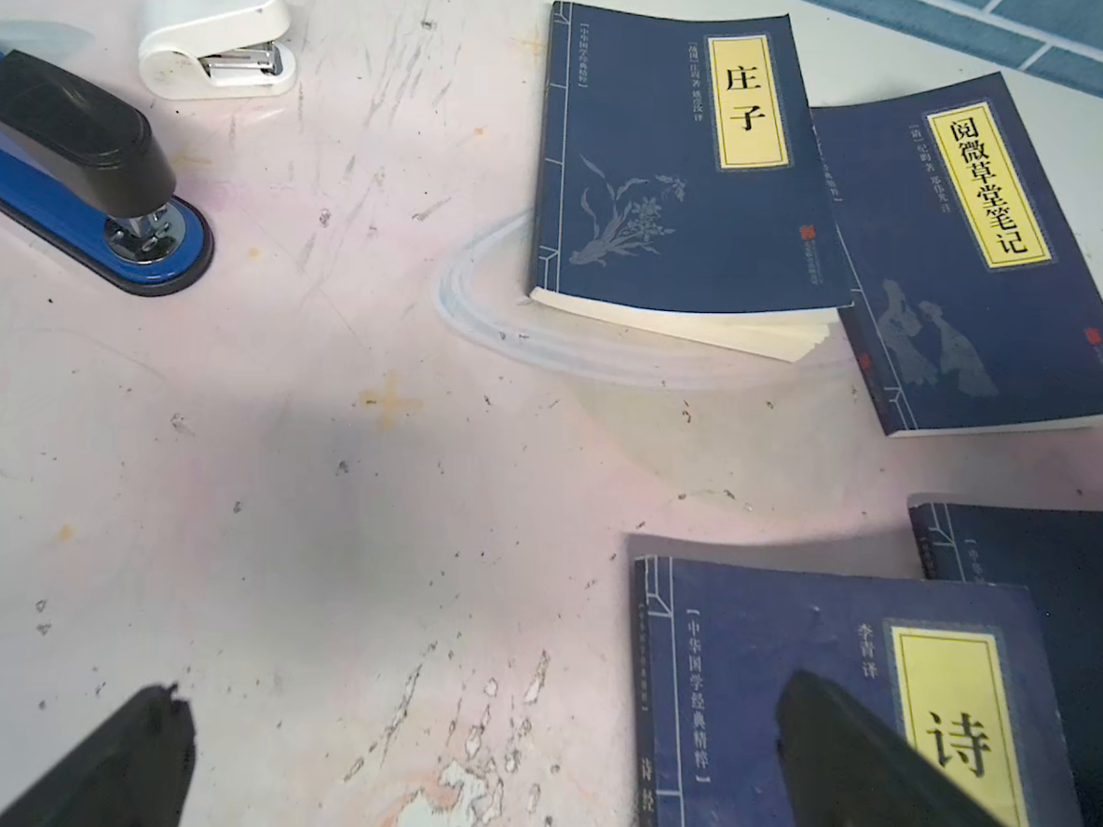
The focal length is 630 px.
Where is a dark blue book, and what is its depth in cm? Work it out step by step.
Pixel: (979, 325)
Endpoints: (897, 99), (1021, 427)
Span in pixels = sqrt((1021 - 897)**2 + (427 - 99)**2) = 351 px
Real span ~ 17.7 cm
Distance from the camera = focal length * real span / span in pixels = 630 * 17.7 / 351 = 31.8 cm
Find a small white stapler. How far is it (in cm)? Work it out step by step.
Pixel: (209, 30)
Endpoints: (138, 52), (285, 30)
Span in pixels = sqrt((285 - 138)**2 + (52 - 30)**2) = 149 px
Real span ~ 5.9 cm
Distance from the camera = focal length * real span / span in pixels = 630 * 5.9 / 149 = 24.9 cm
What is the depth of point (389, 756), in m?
0.192
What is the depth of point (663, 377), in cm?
27.0
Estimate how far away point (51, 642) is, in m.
0.186
